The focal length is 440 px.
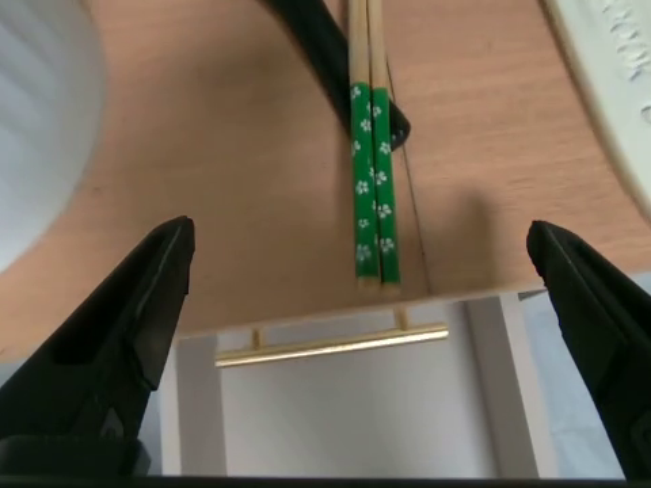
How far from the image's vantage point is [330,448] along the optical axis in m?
0.533

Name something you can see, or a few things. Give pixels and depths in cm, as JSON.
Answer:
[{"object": "chopsticks", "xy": [375, 190], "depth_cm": 16.6}, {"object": "black handle", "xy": [331, 57], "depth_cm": 18.5}]

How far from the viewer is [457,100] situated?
0.188 meters

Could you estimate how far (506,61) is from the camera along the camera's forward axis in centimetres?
19.1

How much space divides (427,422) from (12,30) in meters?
0.527

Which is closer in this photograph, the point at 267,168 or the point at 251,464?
the point at 267,168

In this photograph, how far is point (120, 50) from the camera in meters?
0.208

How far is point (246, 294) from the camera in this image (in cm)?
17.2

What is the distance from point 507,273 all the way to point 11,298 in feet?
0.634

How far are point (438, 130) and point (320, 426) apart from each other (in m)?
0.447

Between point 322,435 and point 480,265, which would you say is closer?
point 480,265

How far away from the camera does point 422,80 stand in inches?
7.58

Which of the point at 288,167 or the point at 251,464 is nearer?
the point at 288,167

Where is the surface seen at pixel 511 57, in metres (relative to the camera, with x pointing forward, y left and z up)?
(0.191, -0.081, 0.081)

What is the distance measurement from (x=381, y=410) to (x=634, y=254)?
42.5cm

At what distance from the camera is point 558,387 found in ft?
2.796

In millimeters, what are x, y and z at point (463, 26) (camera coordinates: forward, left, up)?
(199, -62, 99)

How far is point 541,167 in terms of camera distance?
0.175 meters
